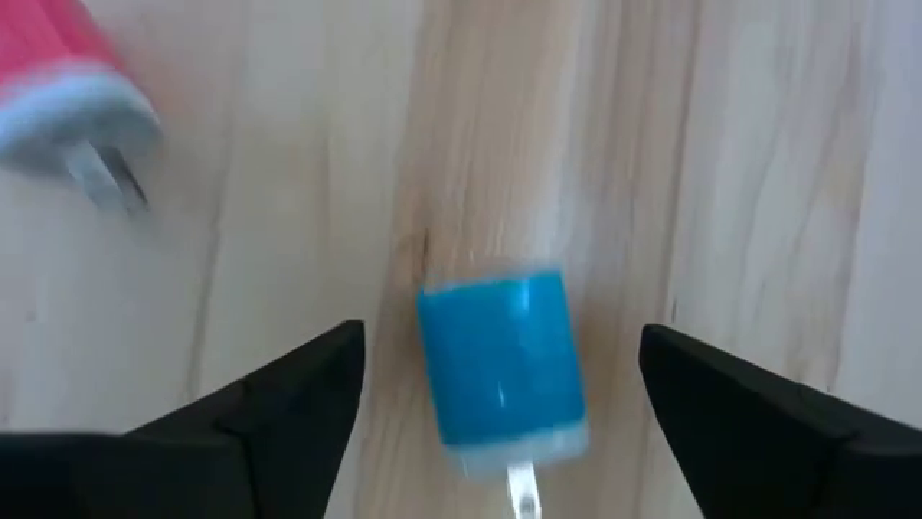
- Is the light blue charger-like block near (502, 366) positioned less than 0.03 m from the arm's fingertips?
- Yes
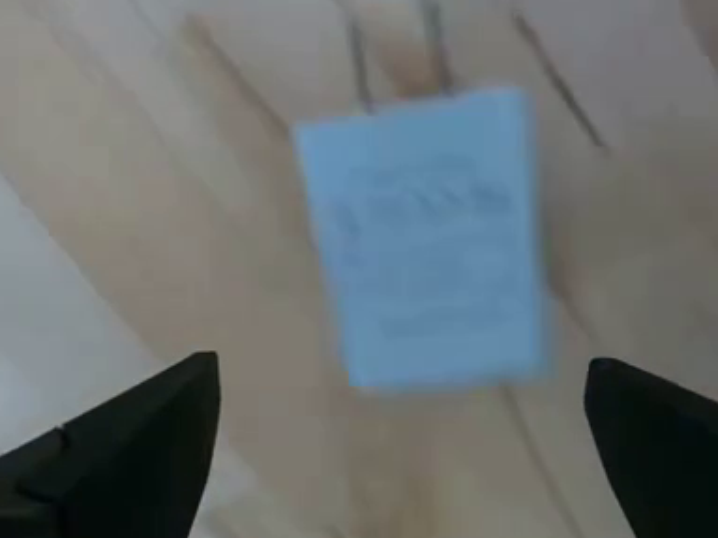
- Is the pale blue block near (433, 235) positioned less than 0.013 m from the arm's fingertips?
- No
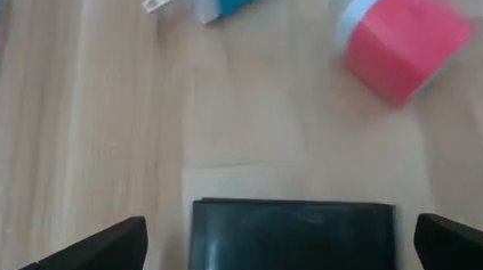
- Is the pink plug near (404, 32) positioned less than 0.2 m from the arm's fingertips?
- Yes
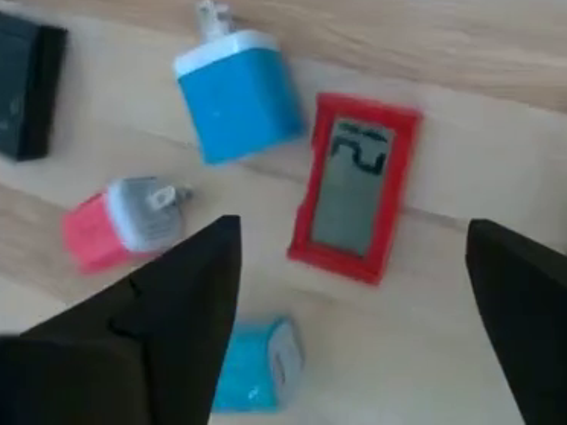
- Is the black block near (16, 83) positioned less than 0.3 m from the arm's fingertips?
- Yes
